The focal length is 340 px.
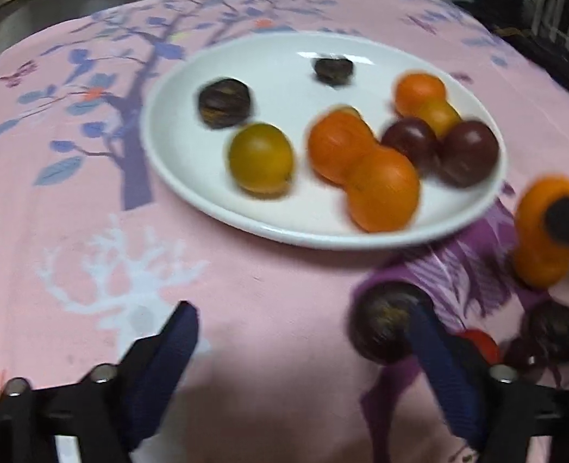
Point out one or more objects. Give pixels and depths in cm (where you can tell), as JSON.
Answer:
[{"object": "dark plum", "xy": [381, 322], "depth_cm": 13.5}, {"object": "white plate", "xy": [177, 167]}]

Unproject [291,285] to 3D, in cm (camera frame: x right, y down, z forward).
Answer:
(0.3, 2.7, 16.4)

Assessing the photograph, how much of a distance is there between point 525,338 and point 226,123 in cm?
22.4

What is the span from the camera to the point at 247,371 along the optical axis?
0.139m

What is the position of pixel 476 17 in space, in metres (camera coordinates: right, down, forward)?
(0.684, -0.769, 0.874)

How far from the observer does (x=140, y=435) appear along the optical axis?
6.5cm

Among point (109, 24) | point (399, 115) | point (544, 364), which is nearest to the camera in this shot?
point (544, 364)

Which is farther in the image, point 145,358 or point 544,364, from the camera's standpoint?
point 544,364

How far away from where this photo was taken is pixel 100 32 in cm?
37.6

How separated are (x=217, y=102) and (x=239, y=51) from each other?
0.307 ft

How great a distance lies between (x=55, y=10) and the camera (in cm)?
66.3

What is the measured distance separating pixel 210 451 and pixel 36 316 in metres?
0.118

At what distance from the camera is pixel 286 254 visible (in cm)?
17.3

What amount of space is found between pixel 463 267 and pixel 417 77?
150mm

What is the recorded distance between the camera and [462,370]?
0.237ft

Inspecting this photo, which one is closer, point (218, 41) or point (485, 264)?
point (485, 264)

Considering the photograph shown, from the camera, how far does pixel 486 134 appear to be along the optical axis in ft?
0.551

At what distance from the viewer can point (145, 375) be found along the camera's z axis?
0.075m
